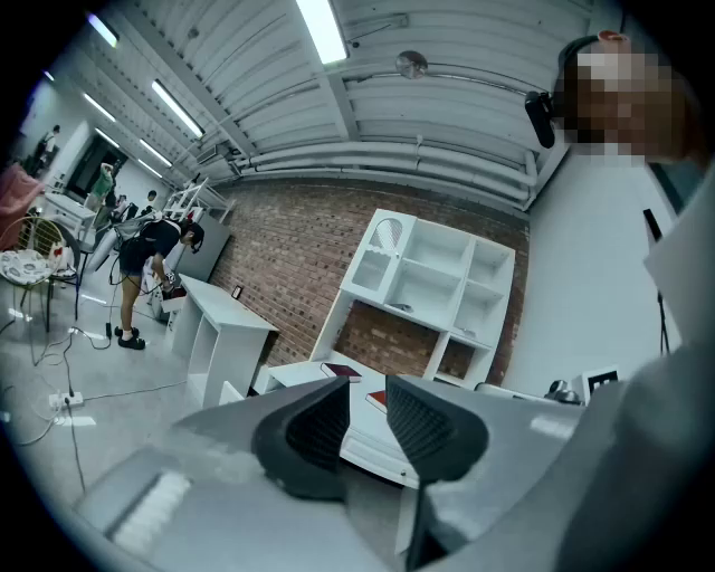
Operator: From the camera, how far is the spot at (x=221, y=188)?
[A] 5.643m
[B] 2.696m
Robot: B
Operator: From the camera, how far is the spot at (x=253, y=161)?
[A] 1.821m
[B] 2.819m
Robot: A
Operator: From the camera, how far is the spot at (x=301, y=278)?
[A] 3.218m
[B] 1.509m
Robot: B
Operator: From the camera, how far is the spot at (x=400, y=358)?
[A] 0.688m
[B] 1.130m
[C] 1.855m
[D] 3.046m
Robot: B
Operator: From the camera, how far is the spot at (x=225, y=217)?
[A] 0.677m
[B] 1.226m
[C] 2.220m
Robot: C
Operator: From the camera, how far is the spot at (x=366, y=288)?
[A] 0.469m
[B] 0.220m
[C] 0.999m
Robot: C
